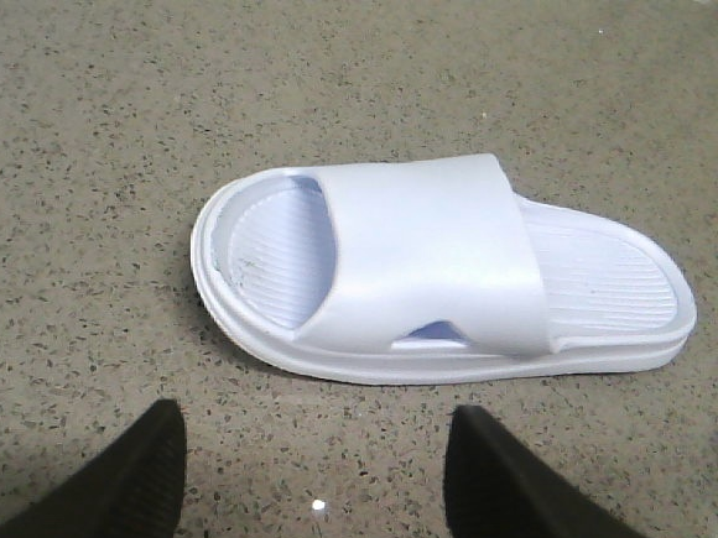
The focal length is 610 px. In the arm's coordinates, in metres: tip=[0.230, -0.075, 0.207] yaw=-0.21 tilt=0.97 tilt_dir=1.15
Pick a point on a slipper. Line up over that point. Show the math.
Slipper: at (373, 272)
Where the gripper would land: (217, 536)
Error right in the image ≈ 0.038 m
Error up in the image ≈ 0.082 m
Image right, in the arm's axes = (cos(yaw), sin(yaw)) = (cos(-0.21), sin(-0.21)) = (0.978, -0.208)
Image up, in the arm's axes = (-sin(yaw), cos(yaw)) = (0.208, 0.978)
Move = error right × image right + error up × image up = 0.038 × (0.978, -0.208) + 0.082 × (0.208, 0.978) = (0.054, 0.072) m
New position = tip + move = (0.230, -0.075) + (0.054, 0.072) = (0.284, -0.003) m
Distance to move = √(0.054² + 0.072²) = 0.090 m
Lined up to begin with (within 0.02 m)? 0.090 ≥ 0.02, so no
